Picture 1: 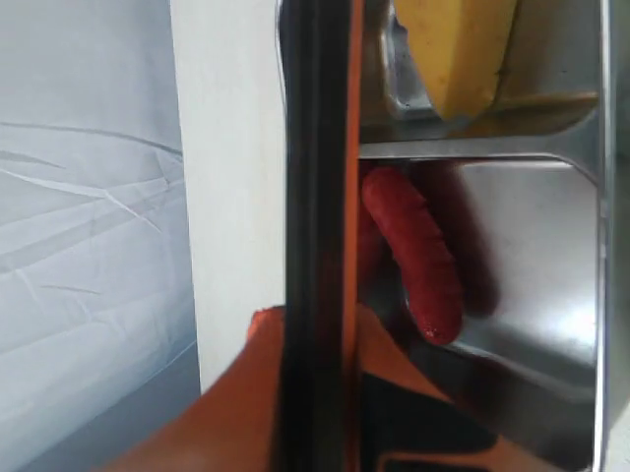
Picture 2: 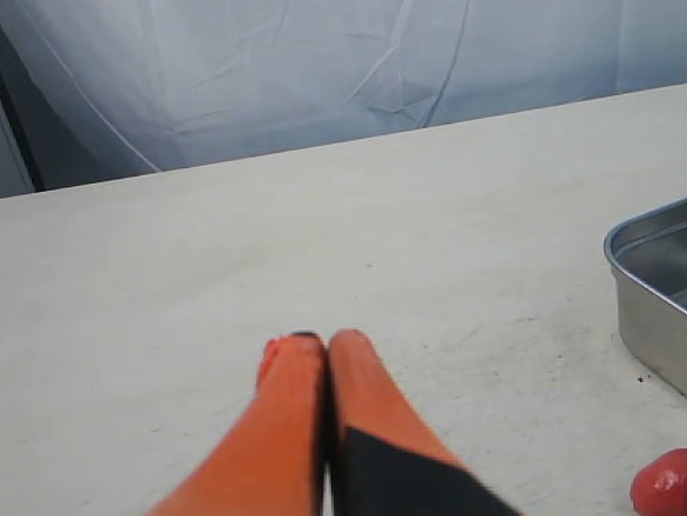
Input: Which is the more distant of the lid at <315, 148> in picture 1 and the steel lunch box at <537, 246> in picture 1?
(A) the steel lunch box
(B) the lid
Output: (A)
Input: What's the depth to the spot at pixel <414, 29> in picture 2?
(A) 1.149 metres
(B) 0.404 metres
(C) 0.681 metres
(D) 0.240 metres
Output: (C)
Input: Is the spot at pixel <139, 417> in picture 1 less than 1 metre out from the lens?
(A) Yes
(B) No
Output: (A)
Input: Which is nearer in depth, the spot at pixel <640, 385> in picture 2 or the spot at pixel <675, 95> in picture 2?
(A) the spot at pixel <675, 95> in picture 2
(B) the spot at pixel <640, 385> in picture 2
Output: (B)
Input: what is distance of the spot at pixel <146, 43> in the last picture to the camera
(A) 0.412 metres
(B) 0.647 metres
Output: (B)
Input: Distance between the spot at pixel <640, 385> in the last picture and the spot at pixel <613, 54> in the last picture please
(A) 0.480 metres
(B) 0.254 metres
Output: (A)
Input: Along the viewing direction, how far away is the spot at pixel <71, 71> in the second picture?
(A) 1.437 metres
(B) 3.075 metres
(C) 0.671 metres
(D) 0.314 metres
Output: (C)
